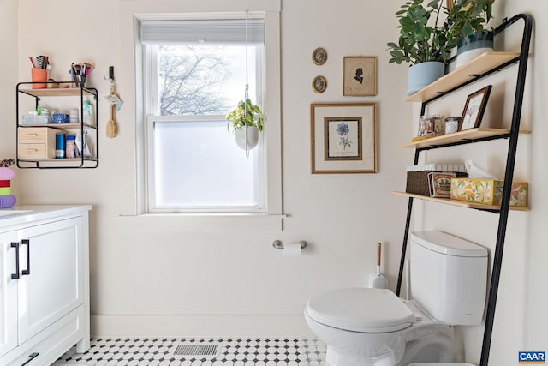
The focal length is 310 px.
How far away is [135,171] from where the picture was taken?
6.56 feet

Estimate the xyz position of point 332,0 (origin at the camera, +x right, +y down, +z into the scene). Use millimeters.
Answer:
(362, -1127, 1934)

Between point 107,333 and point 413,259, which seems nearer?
point 413,259

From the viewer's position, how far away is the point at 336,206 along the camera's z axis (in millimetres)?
1974

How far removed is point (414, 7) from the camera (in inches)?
54.3

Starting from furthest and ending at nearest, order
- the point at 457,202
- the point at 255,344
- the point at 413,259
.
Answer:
the point at 255,344 → the point at 413,259 → the point at 457,202

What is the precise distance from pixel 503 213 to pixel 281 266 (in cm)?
126

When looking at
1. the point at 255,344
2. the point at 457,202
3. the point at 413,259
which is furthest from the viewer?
the point at 255,344

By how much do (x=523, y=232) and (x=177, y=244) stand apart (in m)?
1.76

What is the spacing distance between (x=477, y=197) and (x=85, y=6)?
95.5 inches

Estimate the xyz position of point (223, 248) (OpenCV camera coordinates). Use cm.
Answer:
(-32, 42, 200)

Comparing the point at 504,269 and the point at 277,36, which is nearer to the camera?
the point at 504,269

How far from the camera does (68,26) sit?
199 cm

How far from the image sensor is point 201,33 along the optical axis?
2021 millimetres

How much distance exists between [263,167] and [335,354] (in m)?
1.16

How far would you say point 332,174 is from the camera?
197cm

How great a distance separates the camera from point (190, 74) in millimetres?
2098

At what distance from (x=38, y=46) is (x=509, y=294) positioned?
9.34ft

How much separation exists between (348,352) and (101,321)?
1.59 m

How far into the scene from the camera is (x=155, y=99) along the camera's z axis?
2121 millimetres

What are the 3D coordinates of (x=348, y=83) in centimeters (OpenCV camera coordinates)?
(46, -62, 194)

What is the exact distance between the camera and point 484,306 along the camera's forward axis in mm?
1312

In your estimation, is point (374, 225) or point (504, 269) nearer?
point (504, 269)
